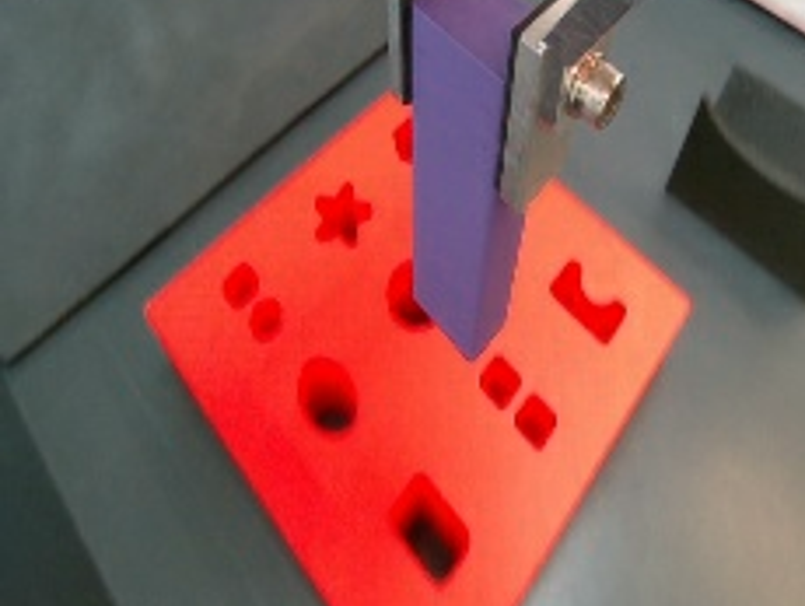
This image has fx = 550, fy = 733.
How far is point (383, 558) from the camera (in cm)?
25.7
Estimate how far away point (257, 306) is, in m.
0.319
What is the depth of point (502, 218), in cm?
16.7
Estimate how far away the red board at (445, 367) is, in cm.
29.0
